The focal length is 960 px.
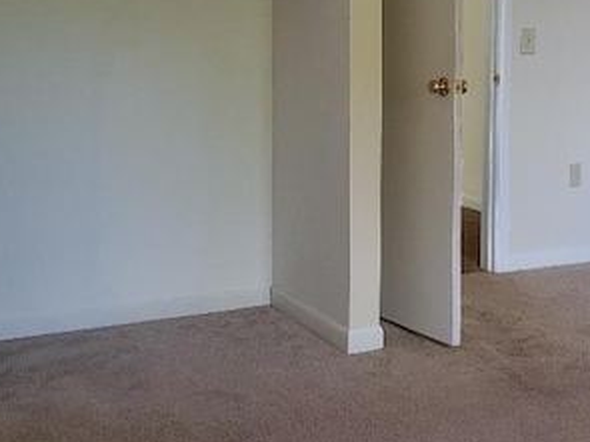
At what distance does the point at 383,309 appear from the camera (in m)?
3.56

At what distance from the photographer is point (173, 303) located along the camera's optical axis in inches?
144

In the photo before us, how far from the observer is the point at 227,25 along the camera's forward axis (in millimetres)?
3551

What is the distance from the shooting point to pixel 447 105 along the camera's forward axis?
3.06 meters

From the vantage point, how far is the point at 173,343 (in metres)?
3.34

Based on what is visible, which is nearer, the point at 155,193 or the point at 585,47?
the point at 155,193

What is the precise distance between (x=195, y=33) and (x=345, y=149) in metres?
0.80

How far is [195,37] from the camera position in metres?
3.52

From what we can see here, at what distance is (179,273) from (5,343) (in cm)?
63

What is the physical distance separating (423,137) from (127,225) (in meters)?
1.12

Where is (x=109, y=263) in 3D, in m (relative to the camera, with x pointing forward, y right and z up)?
(3.54, -0.65, -0.14)

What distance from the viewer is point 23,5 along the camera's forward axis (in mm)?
3276

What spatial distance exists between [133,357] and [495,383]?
3.81 ft

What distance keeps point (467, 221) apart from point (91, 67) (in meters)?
2.62

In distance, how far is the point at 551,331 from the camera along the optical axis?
11.0 feet

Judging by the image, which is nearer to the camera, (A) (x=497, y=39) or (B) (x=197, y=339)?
(B) (x=197, y=339)

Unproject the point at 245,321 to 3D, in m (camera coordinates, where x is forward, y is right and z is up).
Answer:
(3.58, -0.17, -0.36)

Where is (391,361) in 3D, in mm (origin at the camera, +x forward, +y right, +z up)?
(3089, 309, -444)

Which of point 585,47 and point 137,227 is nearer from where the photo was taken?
point 137,227

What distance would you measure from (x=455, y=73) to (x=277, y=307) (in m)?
1.22

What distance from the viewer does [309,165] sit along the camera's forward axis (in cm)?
338
